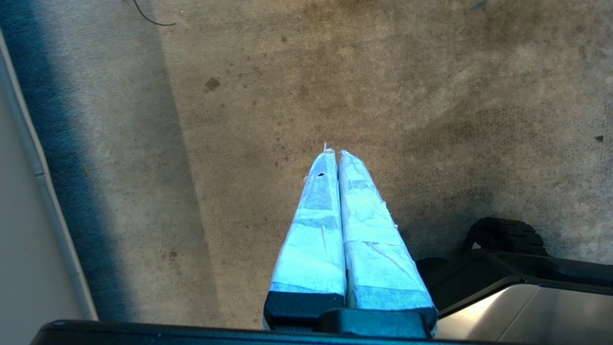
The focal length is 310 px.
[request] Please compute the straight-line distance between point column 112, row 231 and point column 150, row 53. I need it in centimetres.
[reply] 33.6
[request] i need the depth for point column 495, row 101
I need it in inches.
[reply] 20.5
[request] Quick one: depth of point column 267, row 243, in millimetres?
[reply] 588
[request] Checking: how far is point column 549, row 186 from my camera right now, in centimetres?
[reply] 55.4
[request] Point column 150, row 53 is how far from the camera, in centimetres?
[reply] 51.0
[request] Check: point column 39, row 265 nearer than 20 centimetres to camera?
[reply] no
